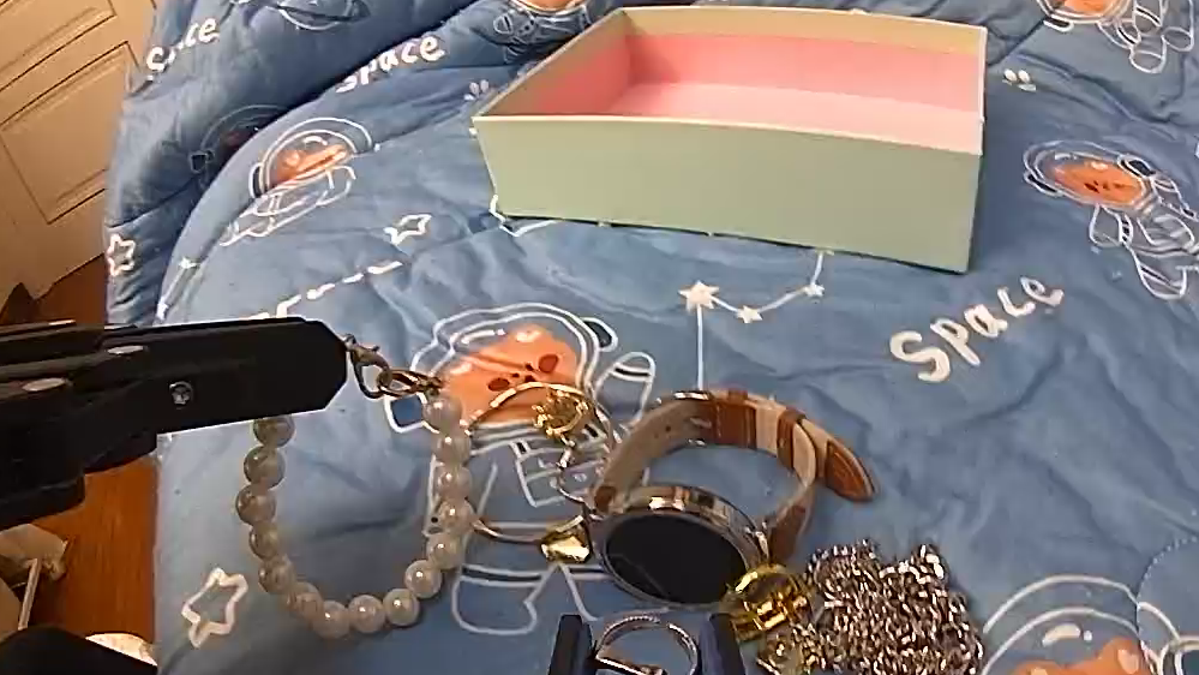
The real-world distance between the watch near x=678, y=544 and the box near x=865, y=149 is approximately 148 mm.
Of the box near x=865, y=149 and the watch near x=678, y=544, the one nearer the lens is the watch.
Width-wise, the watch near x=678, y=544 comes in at 67 mm.
